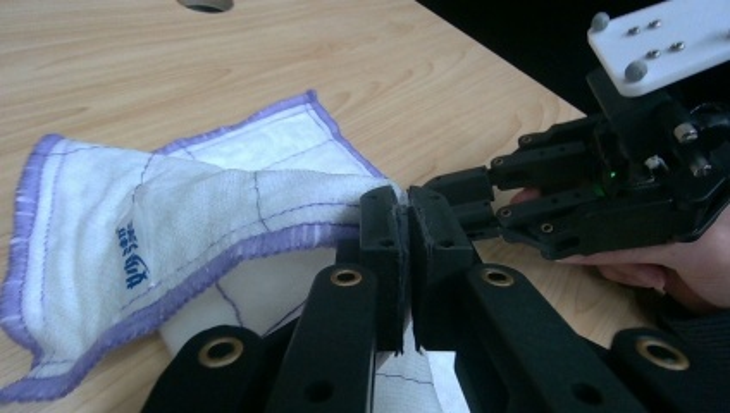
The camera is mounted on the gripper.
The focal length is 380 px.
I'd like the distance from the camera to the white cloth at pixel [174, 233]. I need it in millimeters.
That's 138 mm.
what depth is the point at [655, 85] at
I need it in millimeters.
I'd estimate 140 mm.
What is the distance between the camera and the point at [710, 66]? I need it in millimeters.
134 mm or so.
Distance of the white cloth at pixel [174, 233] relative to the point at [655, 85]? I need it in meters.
approx 0.188 m
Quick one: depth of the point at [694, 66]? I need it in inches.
Approximately 5.3 in.
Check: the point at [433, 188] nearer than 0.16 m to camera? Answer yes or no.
no
